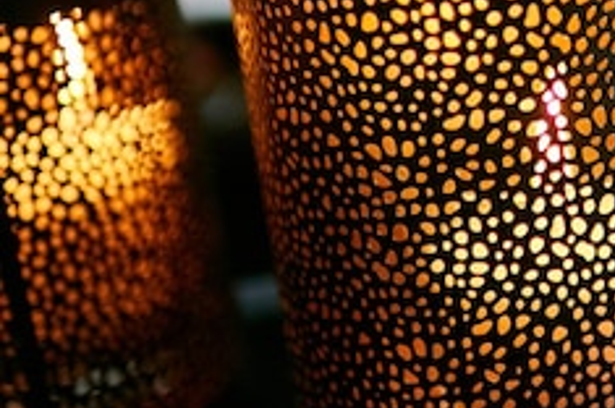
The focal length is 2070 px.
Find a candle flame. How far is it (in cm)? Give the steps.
Position in the image: (553, 126)
Endpoints: (553, 171), (558, 66)
Size in the image = sqrt((558 - 553)^2 + (171 - 66)^2) = 105 px
Physical size: about 2.0 cm
Distance = focal length * physical size / size in the image = 2070 * 2.0 / 105 = 39.4 cm
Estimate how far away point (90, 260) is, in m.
0.452
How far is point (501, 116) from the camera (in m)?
0.397
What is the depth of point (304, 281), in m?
0.428
